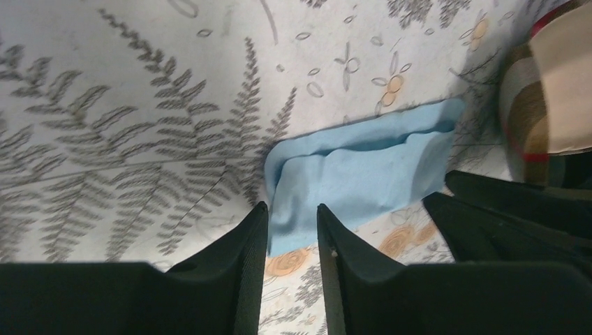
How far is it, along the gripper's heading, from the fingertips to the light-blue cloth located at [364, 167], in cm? 3 cm
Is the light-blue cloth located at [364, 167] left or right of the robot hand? right
